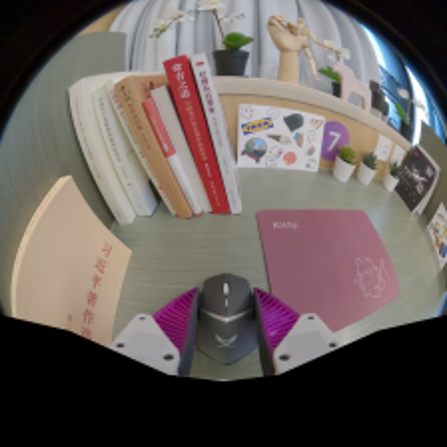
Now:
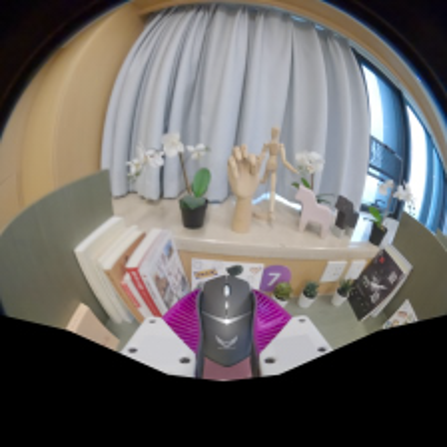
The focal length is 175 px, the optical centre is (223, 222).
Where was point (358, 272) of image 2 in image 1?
[400, 159]
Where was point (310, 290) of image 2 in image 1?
[370, 160]
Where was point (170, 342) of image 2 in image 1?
on the gripper
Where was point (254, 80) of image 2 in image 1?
out of view
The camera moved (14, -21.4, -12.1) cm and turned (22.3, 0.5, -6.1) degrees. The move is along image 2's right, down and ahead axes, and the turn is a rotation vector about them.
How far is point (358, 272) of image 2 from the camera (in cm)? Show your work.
Match in image 1: (400, 159)
Lens distortion: too large to triangulate
Depth by eye ≈ 51.2 cm
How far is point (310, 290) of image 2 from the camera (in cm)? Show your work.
Match in image 1: (370, 160)
Lens distortion: too large to triangulate
Depth by eye ≈ 49.5 cm
